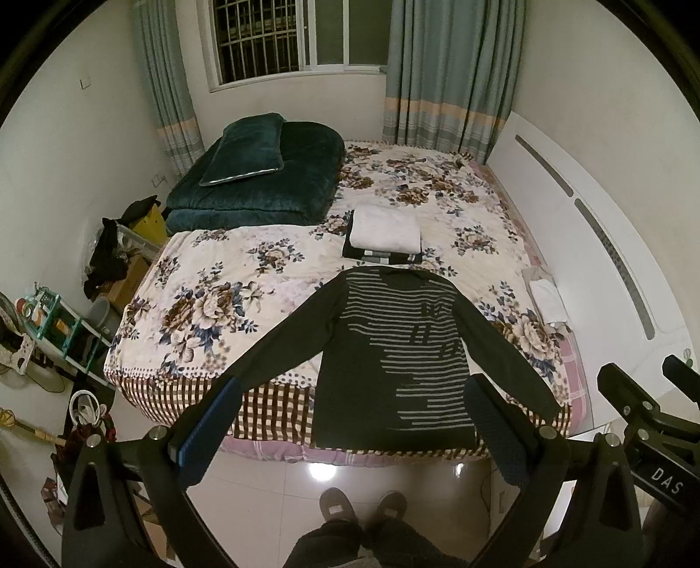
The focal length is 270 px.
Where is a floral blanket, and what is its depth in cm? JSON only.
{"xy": [217, 290], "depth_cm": 86.4}
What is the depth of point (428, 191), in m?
1.19
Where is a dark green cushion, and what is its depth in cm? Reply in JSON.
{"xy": [249, 144], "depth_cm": 105.8}
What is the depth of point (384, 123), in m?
1.54
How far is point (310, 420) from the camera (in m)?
0.63
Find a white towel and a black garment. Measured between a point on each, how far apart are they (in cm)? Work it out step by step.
White towel: at (385, 229), depth ≈ 90.0 cm
Black garment: at (390, 330), depth ≈ 78.8 cm
Offset across the image ≈ 33.6 cm
Depth offset = 90.0 - 78.8 = 11.2 cm
Distance = √(offset across the image² + depth offset²) = √(33.6² + 11.2²) = 35.4 cm
